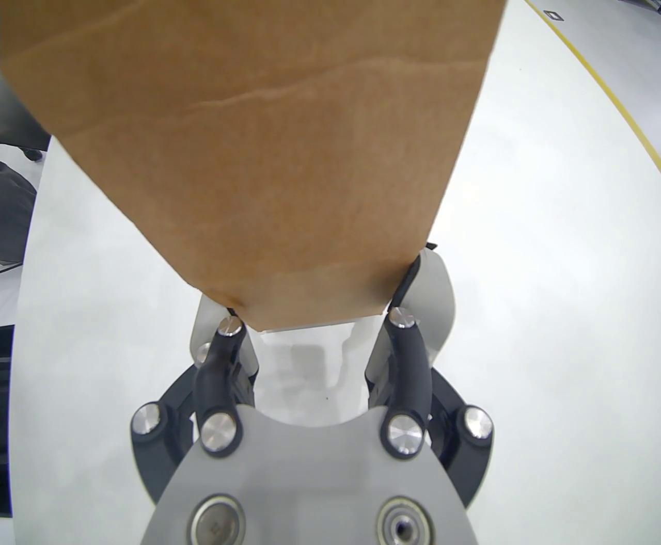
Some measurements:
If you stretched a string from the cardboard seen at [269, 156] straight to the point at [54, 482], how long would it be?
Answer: roughly 25.5 cm
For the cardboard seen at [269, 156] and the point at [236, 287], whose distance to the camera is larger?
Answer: the point at [236, 287]
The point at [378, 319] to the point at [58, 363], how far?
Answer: roughly 23.2 cm
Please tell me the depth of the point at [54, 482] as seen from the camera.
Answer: roughly 14.8 cm
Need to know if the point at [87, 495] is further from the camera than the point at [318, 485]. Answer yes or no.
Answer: yes
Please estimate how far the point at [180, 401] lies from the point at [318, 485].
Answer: roughly 5.2 cm
